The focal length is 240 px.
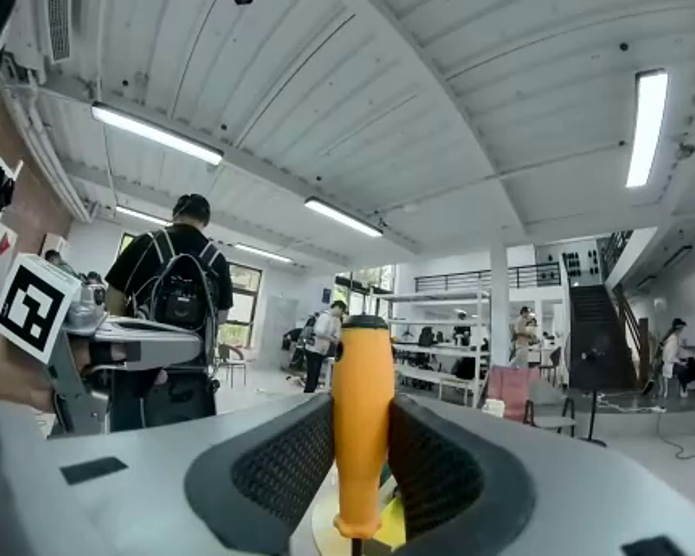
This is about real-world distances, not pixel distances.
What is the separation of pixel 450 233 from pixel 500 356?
2.094 m

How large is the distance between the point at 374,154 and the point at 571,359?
5163 mm

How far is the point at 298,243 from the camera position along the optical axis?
527.1 centimetres

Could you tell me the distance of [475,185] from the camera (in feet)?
7.625

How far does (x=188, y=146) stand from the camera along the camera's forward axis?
1812mm

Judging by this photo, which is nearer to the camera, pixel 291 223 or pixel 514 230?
pixel 514 230

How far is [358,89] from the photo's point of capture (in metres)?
1.605

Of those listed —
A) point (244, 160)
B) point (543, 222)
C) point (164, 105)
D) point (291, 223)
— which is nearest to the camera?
point (164, 105)

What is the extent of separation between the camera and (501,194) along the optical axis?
2243 mm

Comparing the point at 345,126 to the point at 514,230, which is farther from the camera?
the point at 514,230

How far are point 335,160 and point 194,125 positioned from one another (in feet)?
4.988

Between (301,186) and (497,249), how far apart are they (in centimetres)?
294.3

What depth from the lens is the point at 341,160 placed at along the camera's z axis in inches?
98.20

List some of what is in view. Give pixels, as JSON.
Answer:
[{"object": "orange handle", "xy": [362, 414]}]

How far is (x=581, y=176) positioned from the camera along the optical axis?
1.857m

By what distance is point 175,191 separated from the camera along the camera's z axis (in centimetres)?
348.6

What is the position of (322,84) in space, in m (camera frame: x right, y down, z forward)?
(-0.207, -1.468, 1.593)

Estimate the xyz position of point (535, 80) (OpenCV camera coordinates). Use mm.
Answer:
(1272, -1375, 1141)
